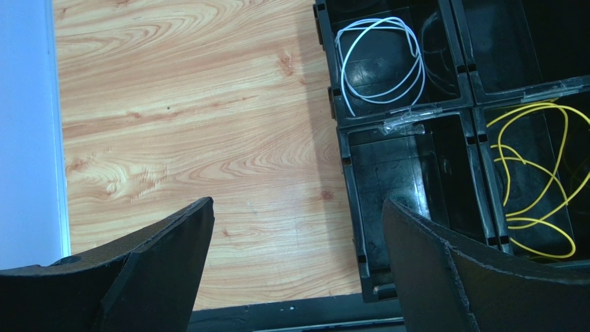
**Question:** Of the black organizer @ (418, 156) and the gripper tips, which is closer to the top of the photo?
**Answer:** The black organizer @ (418, 156)

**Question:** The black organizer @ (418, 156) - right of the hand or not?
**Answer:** Yes

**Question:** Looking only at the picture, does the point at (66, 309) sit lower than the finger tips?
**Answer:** Yes

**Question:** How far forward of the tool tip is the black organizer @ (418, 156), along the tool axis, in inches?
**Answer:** 5.9in

